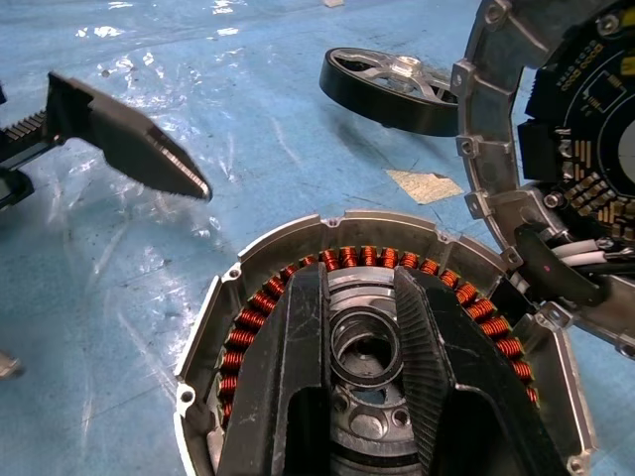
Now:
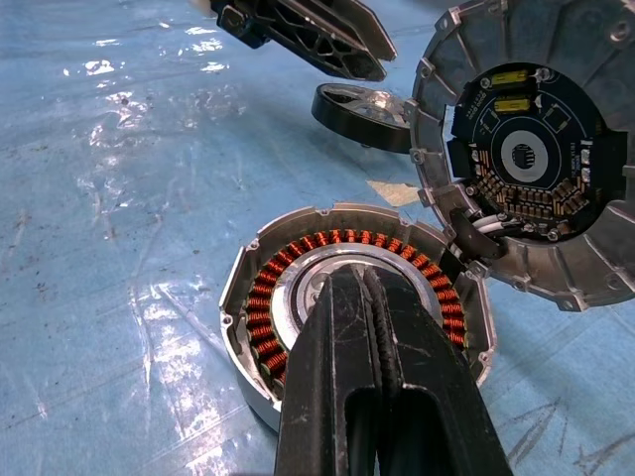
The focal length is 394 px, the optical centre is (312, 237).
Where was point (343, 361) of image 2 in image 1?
on the gripper
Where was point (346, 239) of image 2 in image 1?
[363, 260]
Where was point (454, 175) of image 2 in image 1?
[526, 175]
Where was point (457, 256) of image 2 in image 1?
[522, 290]
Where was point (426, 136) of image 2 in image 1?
[483, 116]
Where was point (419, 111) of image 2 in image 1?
[475, 79]
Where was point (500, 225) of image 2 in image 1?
[601, 257]
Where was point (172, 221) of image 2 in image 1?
[142, 221]
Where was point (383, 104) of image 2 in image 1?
[409, 73]
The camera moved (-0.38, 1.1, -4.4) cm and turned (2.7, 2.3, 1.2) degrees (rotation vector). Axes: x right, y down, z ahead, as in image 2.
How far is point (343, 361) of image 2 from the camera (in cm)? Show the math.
Match in image 1: it moves with the camera, so can't triangulate
Depth by eye ~ 6.5 cm
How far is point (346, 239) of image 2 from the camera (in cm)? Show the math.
Match in image 1: (363, 260)
Lens distortion: small
With the camera's turn undone = (363, 260) rotated by (-2.7, -2.3, -1.2) degrees = (348, 278)
Disparity in y = 278 - 239 = 39 px
Pixels from centre = 278 - 237 = 41 px
Depth = (focal length * move down - pixels from centre * move ahead) / disparity = (394 * 1.1 - 41 * (-4.4)) / 39 = (433.4 - (-180.4)) / 39 = 613.8 / 39 = 15.7 cm
